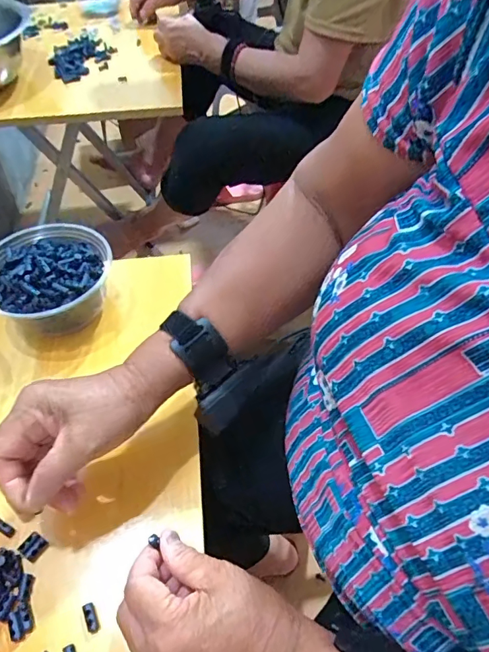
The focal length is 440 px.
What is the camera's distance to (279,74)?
0.863 m

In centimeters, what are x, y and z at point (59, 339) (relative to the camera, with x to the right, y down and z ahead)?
(-19.6, 1.6, 46.5)

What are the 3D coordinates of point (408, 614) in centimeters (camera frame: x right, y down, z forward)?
(9.8, 17.3, 25.1)

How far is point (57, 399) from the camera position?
299 millimetres

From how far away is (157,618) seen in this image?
0.813 ft

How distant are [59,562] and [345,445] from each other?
0.240 m

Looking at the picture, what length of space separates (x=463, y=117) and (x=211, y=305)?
0.646ft

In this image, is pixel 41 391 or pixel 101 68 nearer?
pixel 41 391

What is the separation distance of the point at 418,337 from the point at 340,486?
123mm

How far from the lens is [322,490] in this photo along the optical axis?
302 mm

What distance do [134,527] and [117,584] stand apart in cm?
4.4

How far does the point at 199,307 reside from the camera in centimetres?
34.8

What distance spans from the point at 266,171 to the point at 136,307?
0.583 meters

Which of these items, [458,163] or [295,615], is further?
[295,615]

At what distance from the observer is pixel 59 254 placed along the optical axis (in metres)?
0.461

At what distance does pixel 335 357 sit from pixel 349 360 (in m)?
0.012

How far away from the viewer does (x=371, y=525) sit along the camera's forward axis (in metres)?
0.254

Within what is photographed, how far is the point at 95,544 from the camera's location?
1.094ft

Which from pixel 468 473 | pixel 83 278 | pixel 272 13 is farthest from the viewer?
pixel 272 13

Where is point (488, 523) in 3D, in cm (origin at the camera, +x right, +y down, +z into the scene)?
(10.3, 8.4, 18.3)

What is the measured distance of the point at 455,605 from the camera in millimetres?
195

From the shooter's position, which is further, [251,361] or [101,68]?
[101,68]

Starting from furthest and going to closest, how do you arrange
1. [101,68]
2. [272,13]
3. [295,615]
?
[272,13] → [101,68] → [295,615]
